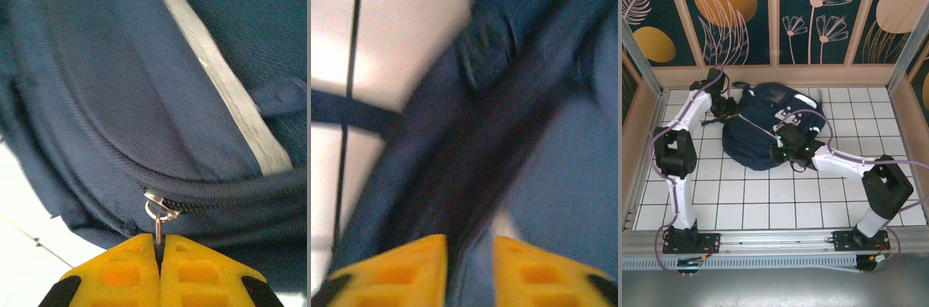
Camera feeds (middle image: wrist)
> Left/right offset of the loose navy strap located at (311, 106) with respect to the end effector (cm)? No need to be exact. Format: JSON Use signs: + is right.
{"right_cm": -10}
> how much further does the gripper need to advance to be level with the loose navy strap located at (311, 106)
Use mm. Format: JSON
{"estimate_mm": 94}
